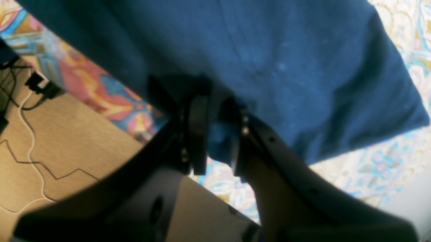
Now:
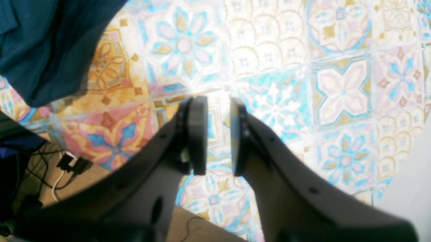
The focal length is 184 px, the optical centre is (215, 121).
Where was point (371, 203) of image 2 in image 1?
[377, 205]
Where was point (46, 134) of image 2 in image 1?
[33, 58]
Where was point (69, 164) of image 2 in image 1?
[39, 85]
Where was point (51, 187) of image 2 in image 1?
[18, 106]
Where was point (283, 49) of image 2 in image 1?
[393, 21]
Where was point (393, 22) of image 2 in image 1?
out of view
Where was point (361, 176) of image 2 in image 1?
[383, 183]
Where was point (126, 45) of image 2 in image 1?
out of view
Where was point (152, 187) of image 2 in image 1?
on the gripper
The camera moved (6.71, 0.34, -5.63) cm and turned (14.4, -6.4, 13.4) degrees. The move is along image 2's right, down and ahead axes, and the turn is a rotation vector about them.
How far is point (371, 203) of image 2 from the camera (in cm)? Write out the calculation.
In image 1: (377, 205)
Lens distortion: small
Corrected for the turn = (377, 205) rotated by (-14.4, 6.4, -13.4) degrees = (474, 228)
Shift in x = 474 - 371 = 103 px
Pixels from centre = 474 - 215 = 259 px
Depth = (focal length * move right - pixels from centre * move ahead) / shift = (184 * 6.71 - 259 * (-5.63)) / 103 = (1234.64 - (-1458.17)) / 103 = 2692.81 / 103 = 26.1 cm
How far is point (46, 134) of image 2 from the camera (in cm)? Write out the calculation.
In image 1: (33, 58)
Lens distortion: small
Corrected for the turn = (33, 58) rotated by (-14.4, 6.4, -13.4) degrees = (70, 146)
Shift in x = 70 - 46 = 24 px
Pixels from centre = 70 - 215 = -145 px
Depth = (focal length * move right - pixels from centre * move ahead) / shift = (184 * 6.71 - (-145) * (-5.63)) / 24 = (1234.64 - 816.35) / 24 = 418.29 / 24 = 17.4 cm
